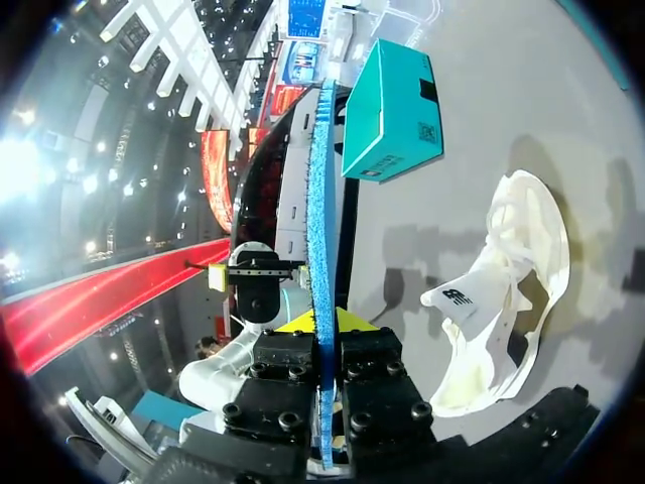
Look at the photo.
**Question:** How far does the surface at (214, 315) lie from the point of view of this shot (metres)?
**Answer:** 5.89

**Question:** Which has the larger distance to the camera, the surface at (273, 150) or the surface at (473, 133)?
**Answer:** surface at (273, 150)

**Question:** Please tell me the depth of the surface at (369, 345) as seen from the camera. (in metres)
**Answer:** 0.08

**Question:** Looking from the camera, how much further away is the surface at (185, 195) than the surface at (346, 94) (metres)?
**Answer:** 3.01

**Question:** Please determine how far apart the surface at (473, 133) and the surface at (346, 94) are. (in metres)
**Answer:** 2.79

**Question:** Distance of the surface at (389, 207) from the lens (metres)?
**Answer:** 0.64

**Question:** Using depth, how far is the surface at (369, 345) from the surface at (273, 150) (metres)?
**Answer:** 2.78

